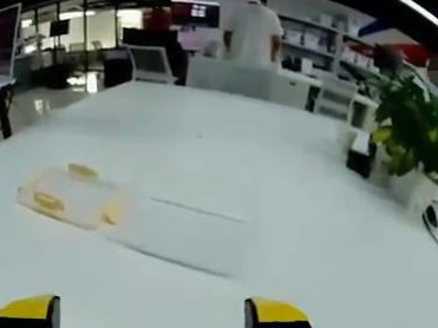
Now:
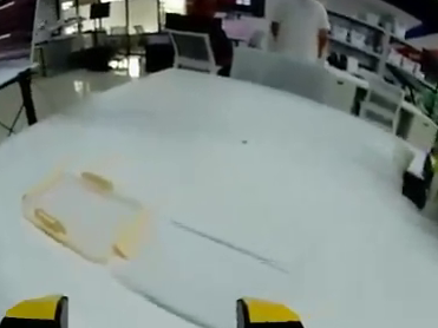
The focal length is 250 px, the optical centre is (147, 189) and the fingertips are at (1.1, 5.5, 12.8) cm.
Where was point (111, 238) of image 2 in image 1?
[100, 211]
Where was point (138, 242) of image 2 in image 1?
[124, 213]
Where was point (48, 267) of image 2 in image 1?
[45, 239]
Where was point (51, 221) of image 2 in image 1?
[50, 201]
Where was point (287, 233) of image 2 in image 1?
[246, 200]
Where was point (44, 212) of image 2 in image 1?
[43, 195]
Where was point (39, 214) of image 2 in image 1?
[38, 197]
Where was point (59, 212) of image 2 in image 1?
[57, 194]
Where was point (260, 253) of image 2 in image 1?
[226, 214]
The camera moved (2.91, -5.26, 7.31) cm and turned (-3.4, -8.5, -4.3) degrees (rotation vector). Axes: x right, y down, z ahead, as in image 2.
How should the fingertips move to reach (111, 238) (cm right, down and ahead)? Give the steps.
In image 1: (100, 211)
Lens distortion: small
With the camera's turn undone = (100, 211) rotated by (3.4, 8.5, 4.3) degrees = (137, 194)
Disparity in y = 194 − 238 = -44 px
Pixels from centre = 194 − 189 = 5 px
Depth = (focal length × move down − pixels from centre × move ahead) ÷ disparity = (250 × (-5.26) − 5 × 7.31) ÷ (-44) = (-1315 − 36.55) ÷ (-44) = -1351.55 ÷ (-44) = 30.7 cm
Right of the camera ≈ -4.6 cm
Down from the camera ≈ 6.2 cm
Offset = (right, down, depth) − fingertips = (-4.6, 6.2, 30.7) − (1.1, 5.5, 12.8) = (-5.7, 0.7, 17.9) cm
Between the fingers? no
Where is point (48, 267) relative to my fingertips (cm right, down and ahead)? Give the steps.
In image 1: (45, 239)
Lens distortion: too large to triangulate
Depth by eye ≈ 26.7 cm
Right of the camera ≈ -11.6 cm
Down from the camera ≈ 9.1 cm
Offset = (right, down, depth) − fingertips = (-11.6, 9.1, 26.7) − (1.1, 5.5, 12.8) = (-12.7, 3.6, 13.9) cm
Between the fingers? no
